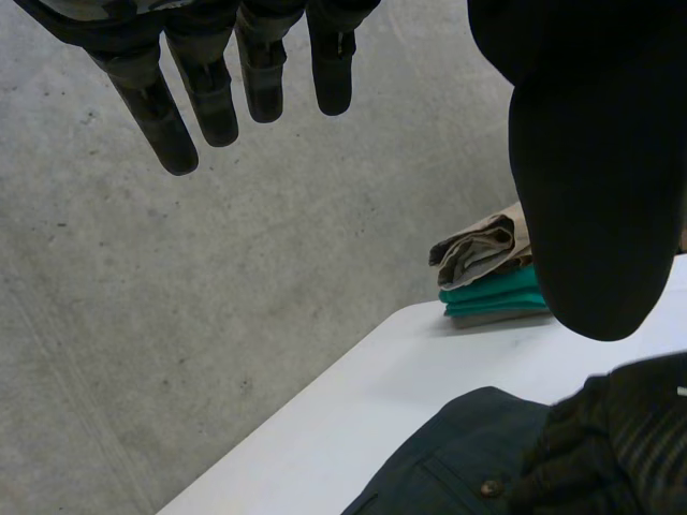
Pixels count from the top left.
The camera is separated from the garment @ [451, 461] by 13 inches.
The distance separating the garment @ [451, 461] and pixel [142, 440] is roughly 19 inches.
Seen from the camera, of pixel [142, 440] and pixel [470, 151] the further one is pixel [470, 151].
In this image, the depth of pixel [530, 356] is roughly 21 inches.
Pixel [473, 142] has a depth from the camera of 58 inches.
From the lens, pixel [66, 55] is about 25 inches away.
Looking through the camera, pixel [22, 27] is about 24 inches away.
